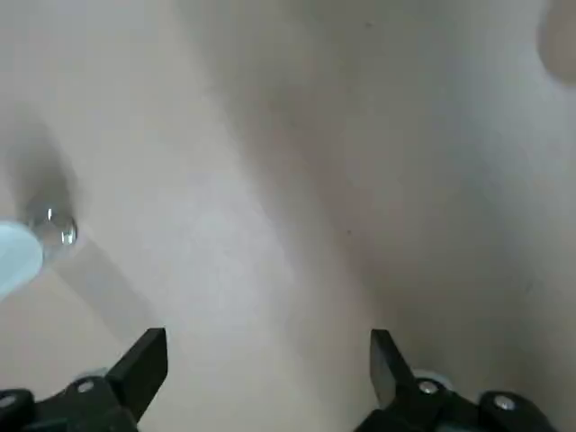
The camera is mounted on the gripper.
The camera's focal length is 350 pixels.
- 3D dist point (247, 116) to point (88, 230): 9.0in
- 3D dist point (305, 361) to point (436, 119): 13.8in
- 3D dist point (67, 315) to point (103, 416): 16.7in
